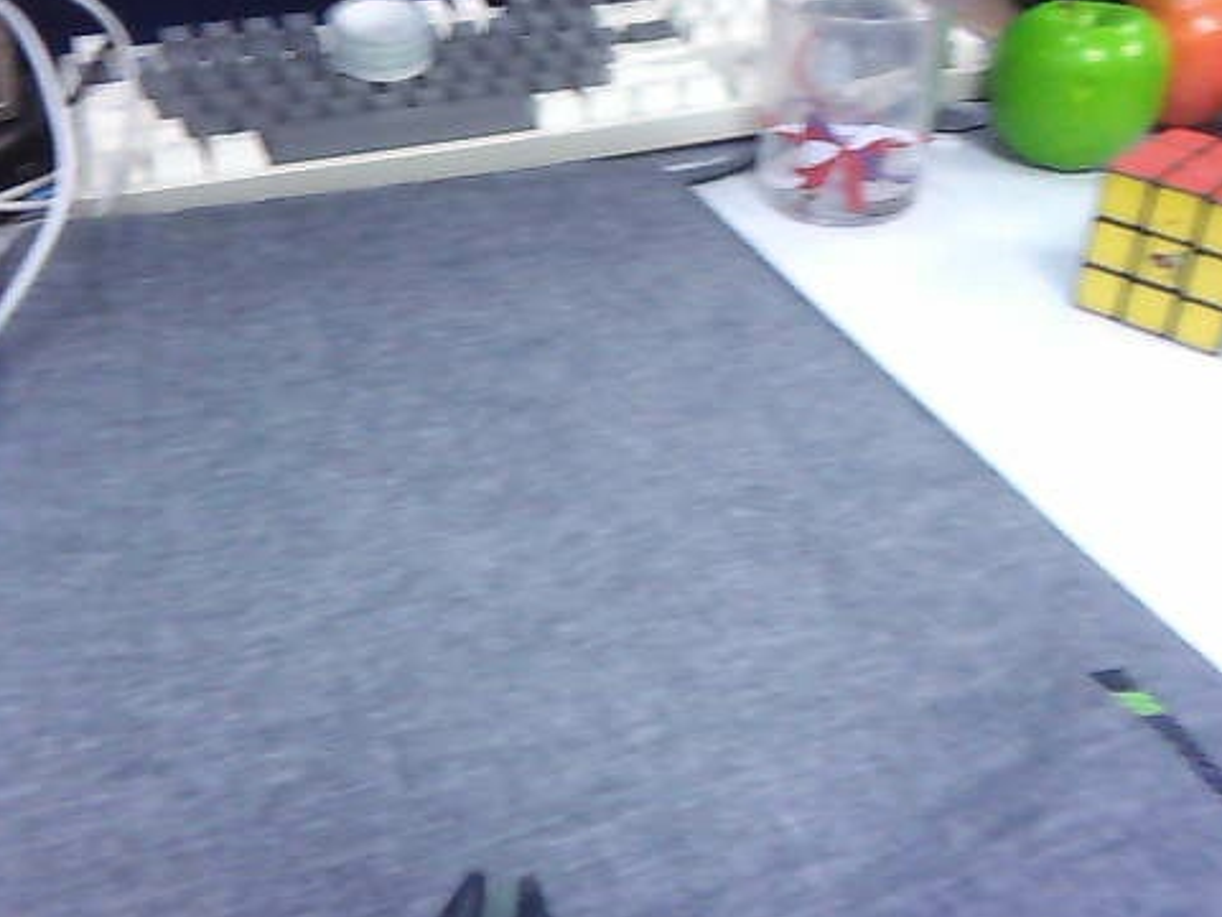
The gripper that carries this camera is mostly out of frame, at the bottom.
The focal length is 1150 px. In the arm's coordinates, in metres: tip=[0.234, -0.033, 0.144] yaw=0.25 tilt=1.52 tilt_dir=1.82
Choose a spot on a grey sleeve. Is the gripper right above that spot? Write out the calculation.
Grey sleeve: pixel (540, 632)
Spot straight below the gripper: below the image
Gap right in the image ≈ -0.012 m
Gap up in the image ≈ 0.146 m
Image right, in the arm's axes = (cos(yaw), sin(yaw)) = (cos(0.25), sin(0.25)) = (0.969, 0.247)
Image up, in the arm's axes = (-sin(yaw), cos(yaw)) = (-0.247, 0.969)
Move = gap right × image right + gap up × image up = -0.012 × (0.969, 0.247) + 0.146 × (-0.247, 0.969) = (-0.048, 0.139) m
Goal = tip + move = (0.234, -0.033) + (-0.048, 0.139) = (0.186, 0.106) m
Distance to move = √((-0.048)² + 0.139²) = 0.147 m
Lined up (within 0.02 m)? 0.147 ≥ 0.02, so no
